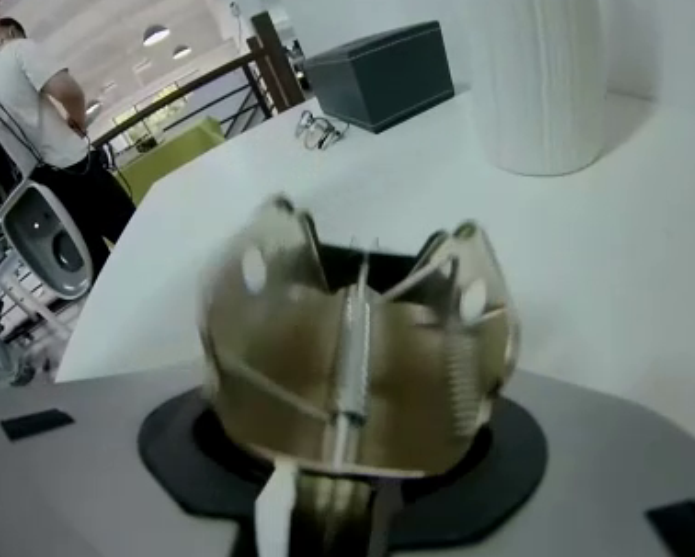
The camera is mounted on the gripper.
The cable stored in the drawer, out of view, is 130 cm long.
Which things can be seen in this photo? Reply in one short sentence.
A dark box, a white cylinder, a small shiny object, a white table, a metallic device with springs, a railing and a person are in view.

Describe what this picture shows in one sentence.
A metallic device with springs is in front of a white table holding a dark box and a white cylindrical object, with a person standing in the background.

Which is the more distant of the surface at x=570, y=203 and the surface at x=304, y=160? Tell me briefly.
The surface at x=304, y=160, by depth.

The surface at x=344, y=6 and the dark box at x=377, y=78: distance? Tell me briefly.
Close to 481 mm.

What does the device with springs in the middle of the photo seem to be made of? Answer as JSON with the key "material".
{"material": "metal"}

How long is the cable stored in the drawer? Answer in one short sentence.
The cable in the drawer is 130 cm long.

How far is the surface at x=403, y=122 away from the surface at x=146, y=175? Tell me briefly.
roughly 1721 mm

By how much does the camera's distance to the surface at x=344, y=6 exceed its distance to the dark box at x=377, y=78? Answer in a sentence.
The gap is 217 mm.

